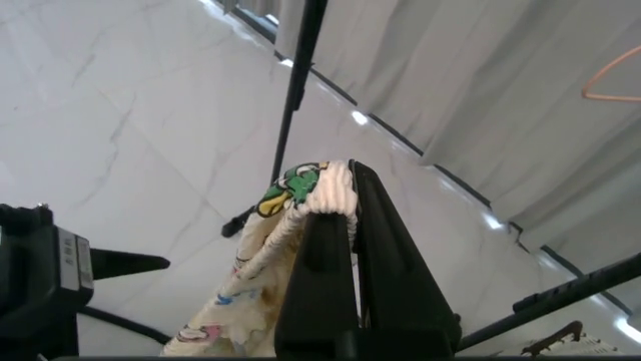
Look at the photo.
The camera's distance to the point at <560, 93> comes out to 4 ft.
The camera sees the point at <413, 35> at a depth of 4 ft.
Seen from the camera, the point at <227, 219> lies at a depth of 4 ft.
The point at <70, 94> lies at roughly 4 ft from the camera.
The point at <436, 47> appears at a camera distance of 4 ft.
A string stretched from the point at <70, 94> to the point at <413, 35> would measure 5 ft.
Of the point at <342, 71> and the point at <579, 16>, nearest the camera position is the point at <579, 16>.
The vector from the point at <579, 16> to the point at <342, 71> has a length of 3 ft.
